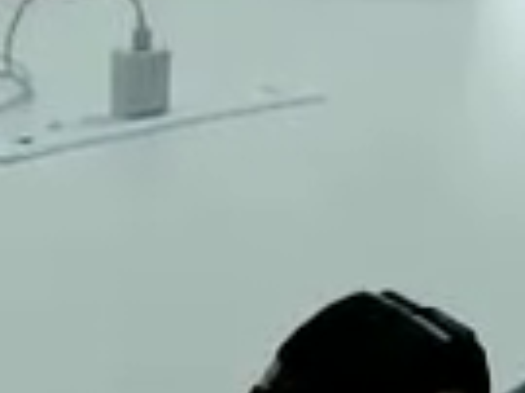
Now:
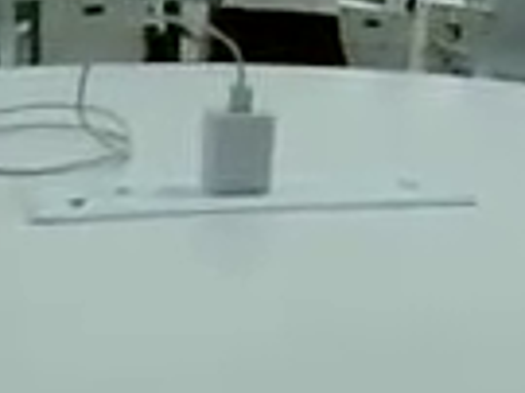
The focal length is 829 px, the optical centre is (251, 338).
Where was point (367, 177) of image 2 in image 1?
[231, 86]
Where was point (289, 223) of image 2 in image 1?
[193, 135]
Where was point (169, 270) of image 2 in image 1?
[131, 187]
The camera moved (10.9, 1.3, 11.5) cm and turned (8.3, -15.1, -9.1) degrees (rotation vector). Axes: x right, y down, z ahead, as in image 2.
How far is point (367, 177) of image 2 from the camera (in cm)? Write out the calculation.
In image 1: (231, 86)
Lens distortion: too large to triangulate
Depth ≈ 57.6 cm
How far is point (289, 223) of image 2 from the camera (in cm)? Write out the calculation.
In image 1: (193, 135)
Lens distortion: too large to triangulate
Depth ≈ 47.1 cm
